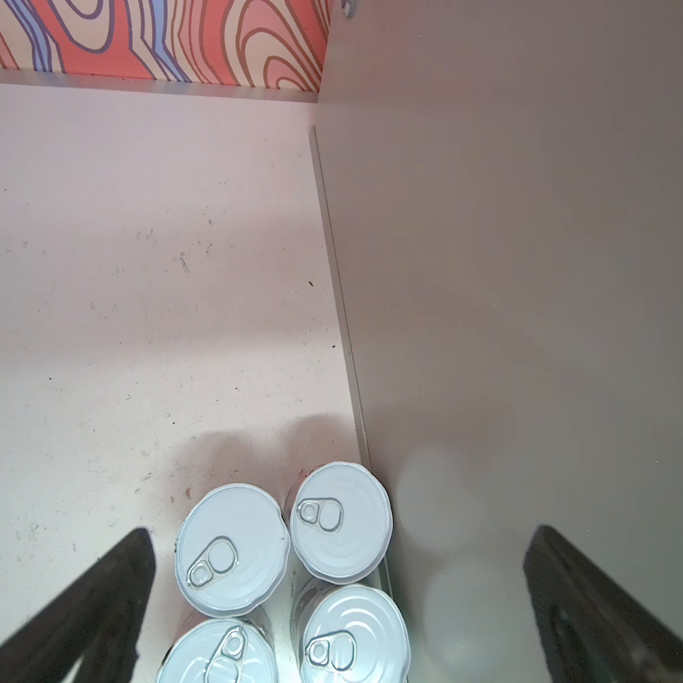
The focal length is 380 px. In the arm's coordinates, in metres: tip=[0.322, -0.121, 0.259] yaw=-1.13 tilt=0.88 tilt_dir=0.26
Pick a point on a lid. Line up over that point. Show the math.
Lid: pixel (234, 537)
Spot straight below the gripper: (277, 526)
Offset right in the image ≈ -0.028 m
Offset up in the image ≈ -0.006 m
Image right, in the arm's axes = (cos(yaw), sin(yaw)) = (cos(-1.13), sin(-1.13)) = (0.427, -0.904)
Image up, in the arm's axes = (-sin(yaw), cos(yaw)) = (0.904, 0.427)
Move = offset right × image right + offset up × image up = -0.028 × (0.427, -0.904) + (-0.006) × (0.904, 0.427) = (-0.017, 0.023) m
New position = tip + move = (0.322, -0.121) + (-0.017, 0.023) = (0.305, -0.098) m
Length of the move = √((-0.017)² + 0.023²) = 0.029 m
Lined up before moving (within 0.02 m)? 0.029 ≥ 0.02, so no
